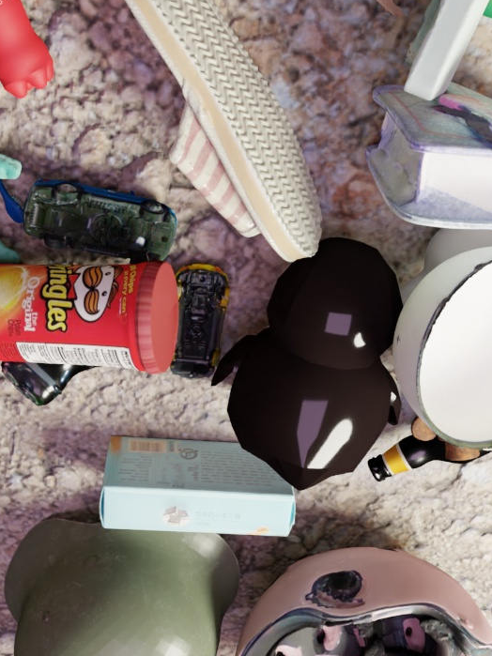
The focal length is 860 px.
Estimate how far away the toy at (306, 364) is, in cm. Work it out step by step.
Edges: (387, 263), (245, 450)
Physical size ≈ 18.7 cm
Size in pixels = √((387 − 245)² + (450 − 263)²) = 235 px
Distance from the camera = focal length × physical size ÷ size in pixels = 860 × 18.7 ÷ 235 = 68.4 cm
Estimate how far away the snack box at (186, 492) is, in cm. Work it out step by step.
Edges: (102, 483), (294, 492)
Physical size ≈ 17.7 cm
Size in pixels = √((294 − 102)² + (492 − 483)²) = 192 px
Distance from the camera = focal length × physical size ÷ size in pixels = 860 × 17.7 ÷ 192 = 79.3 cm
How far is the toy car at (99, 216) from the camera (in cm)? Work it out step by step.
Edges: (23, 205), (176, 234)
Physical size ≈ 12.3 cm
Size in pixels = √((176 − 23)² + (234 − 205)²) = 156 px
Distance from the camera = focal length × physical size ÷ size in pixels = 860 × 12.3 ÷ 156 = 67.8 cm
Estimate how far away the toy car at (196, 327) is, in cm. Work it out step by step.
Edges: (204, 263), (197, 378)
Physical size ≈ 9.8 cm
Size in pixels = √((204 − 197)² + (378 − 263)²) = 115 px
Distance from the camera = focal length × physical size ÷ size in pixels = 860 × 9.8 ÷ 115 = 73.3 cm
